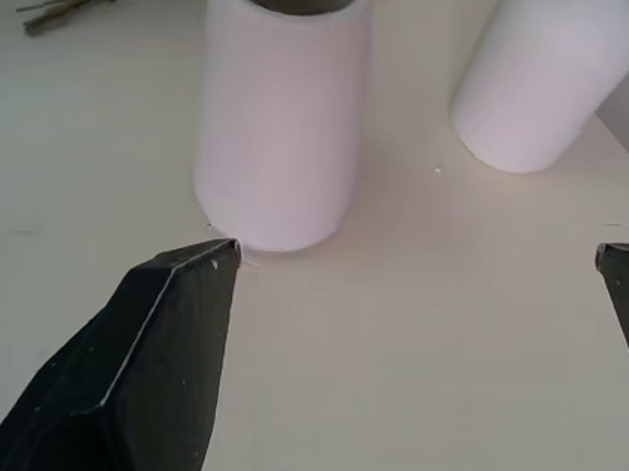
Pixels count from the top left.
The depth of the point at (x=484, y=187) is 13.6 inches.
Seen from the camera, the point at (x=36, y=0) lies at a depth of 14.4 inches.
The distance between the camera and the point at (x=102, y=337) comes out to 2.7 inches.
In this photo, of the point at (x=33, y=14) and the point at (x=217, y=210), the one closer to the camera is the point at (x=217, y=210).
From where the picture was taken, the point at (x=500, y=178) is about 13.8 inches away.
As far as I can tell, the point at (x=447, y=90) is 14.7 inches from the camera.
